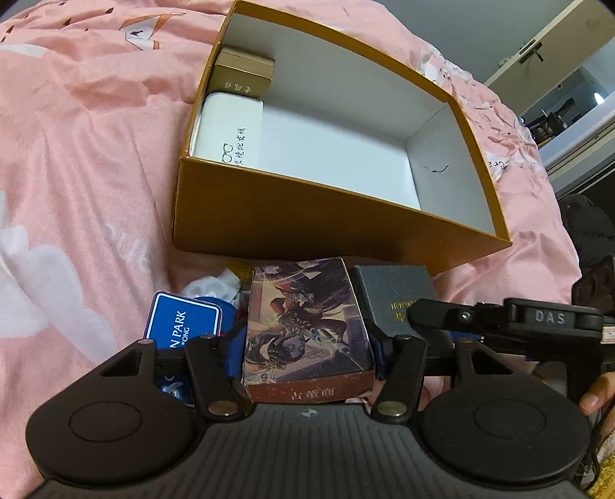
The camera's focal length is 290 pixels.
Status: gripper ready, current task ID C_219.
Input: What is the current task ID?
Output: C_219
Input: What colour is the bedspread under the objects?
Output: The bedspread is mostly pink.
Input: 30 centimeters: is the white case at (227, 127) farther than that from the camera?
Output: No
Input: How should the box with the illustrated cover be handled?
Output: Grip it gently by its sides so that the box isn't crushed and the printed cover isn't scratched.
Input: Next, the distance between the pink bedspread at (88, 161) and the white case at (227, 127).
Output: 12.7 centimeters
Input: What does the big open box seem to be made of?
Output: It seems to be made of cardboard.
